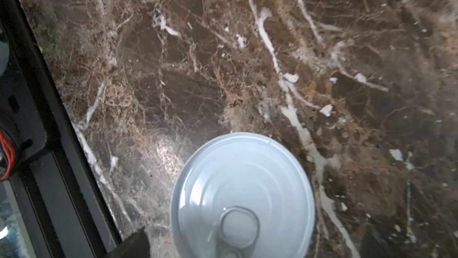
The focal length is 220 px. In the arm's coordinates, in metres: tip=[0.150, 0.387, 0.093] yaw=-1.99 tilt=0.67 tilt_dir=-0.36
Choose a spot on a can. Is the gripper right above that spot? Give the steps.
Can: pixel (241, 211)
Spot straight below the gripper: (256, 228)
Offset right in the picture ≈ -0.008 m
Offset up in the picture ≈ 0.008 m
Picture right, in the arm's axes = (cos(yaw), sin(yaw)) = (cos(-1.99), sin(-1.99)) = (-0.407, -0.913)
Picture up, in the arm's axes = (-sin(yaw), cos(yaw)) = (0.913, -0.407)
Move = offset right × picture right + offset up × picture up = -0.008 × (-0.407, -0.913) + 0.008 × (0.913, -0.407) = (0.011, 0.004) m
Target = tip + move = (0.150, 0.387) + (0.011, 0.004) = (0.161, 0.391) m
Length of the move = √(0.011² + 0.004²) = 0.012 m
Lined up (within 0.02 m)? 0.012 < 0.02, so yes
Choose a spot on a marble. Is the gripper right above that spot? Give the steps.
Marble: pixel (385, 57)
Spot straight below the gripper: (256, 228)
Offset right in the picture ≈ 0.108 m
Offset up in the picture ≈ 0.114 m
Picture right, in the arm's axes = (cos(yaw), sin(yaw)) = (cos(-1.99), sin(-1.99)) = (-0.407, -0.913)
Picture up, in the arm's axes = (-sin(yaw), cos(yaw)) = (0.913, -0.407)
Move = offset right × picture right + offset up × picture up = 0.108 × (-0.407, -0.913) + 0.114 × (0.913, -0.407) = (0.060, -0.145) m
Target = tip + move = (0.150, 0.387) + (0.060, -0.145) = (0.210, 0.242) m
Length of the move = √(0.060² + (-0.145)²) = 0.157 m
Lined up (within 0.02 m)? 0.157 ≥ 0.02, so no
